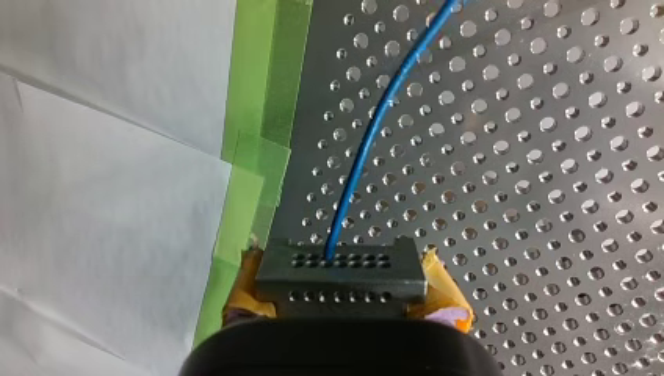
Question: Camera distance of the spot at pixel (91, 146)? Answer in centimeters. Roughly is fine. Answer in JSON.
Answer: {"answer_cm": 38}

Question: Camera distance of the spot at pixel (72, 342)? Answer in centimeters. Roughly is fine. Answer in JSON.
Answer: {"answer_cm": 48}

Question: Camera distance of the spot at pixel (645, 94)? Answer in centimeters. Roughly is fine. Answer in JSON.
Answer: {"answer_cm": 26}

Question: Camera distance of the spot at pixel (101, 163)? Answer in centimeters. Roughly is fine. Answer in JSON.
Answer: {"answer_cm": 38}

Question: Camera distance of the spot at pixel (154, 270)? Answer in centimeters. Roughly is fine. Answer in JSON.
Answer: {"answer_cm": 41}

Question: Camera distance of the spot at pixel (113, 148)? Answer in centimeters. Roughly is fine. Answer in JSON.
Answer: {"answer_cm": 37}

